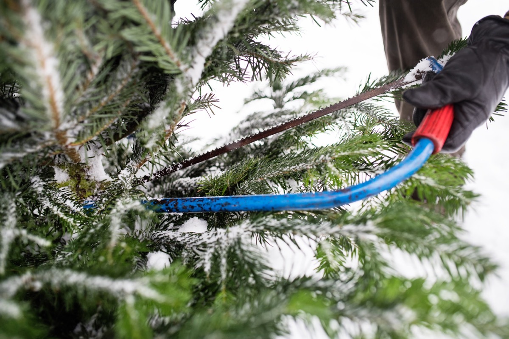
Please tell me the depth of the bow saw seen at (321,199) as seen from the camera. 44.1 cm
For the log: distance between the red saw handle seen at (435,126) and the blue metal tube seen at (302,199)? 22.6 cm
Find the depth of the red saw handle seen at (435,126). 48.6 cm
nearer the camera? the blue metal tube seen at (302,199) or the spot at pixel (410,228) The spot at pixel (410,228)
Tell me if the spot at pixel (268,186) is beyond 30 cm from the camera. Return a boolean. True
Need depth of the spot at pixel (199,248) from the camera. 49.3 cm
